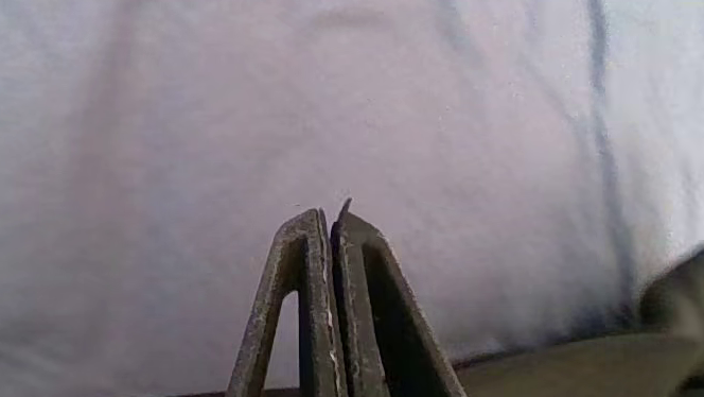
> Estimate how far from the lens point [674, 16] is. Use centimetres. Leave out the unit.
44.7
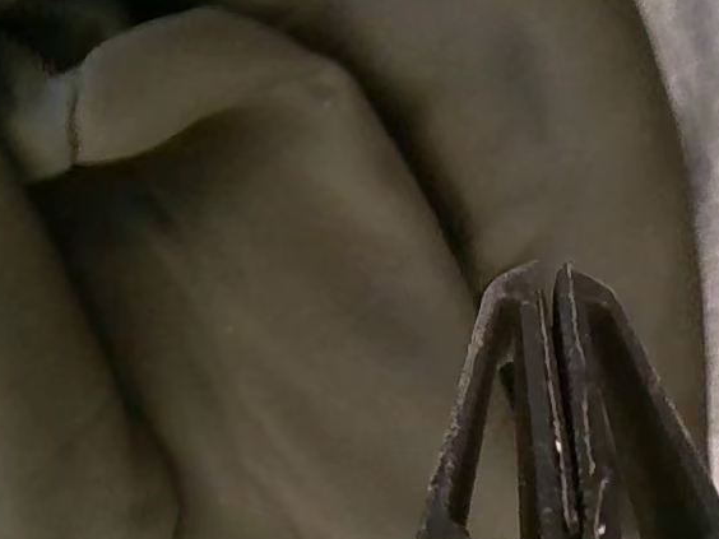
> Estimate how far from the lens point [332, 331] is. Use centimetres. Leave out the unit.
22.9
